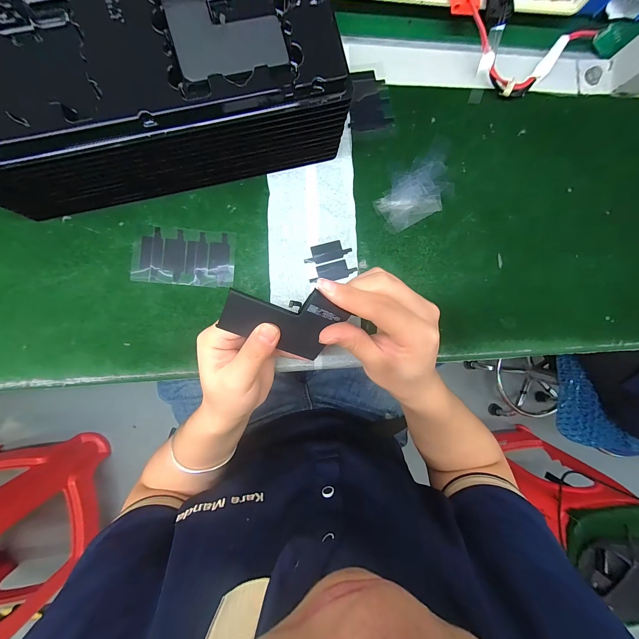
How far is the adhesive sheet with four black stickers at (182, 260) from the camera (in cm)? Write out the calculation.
Edges: (132, 252), (234, 261)
Real size ≈ 10.0 cm
Size in the image = √((234 − 132)² + (261 − 252)²) = 102 px
Focal length ≈ 270 px
Distance = focal length × real size / size in the image = 270 × 10.0 / 102 = 26.5 cm
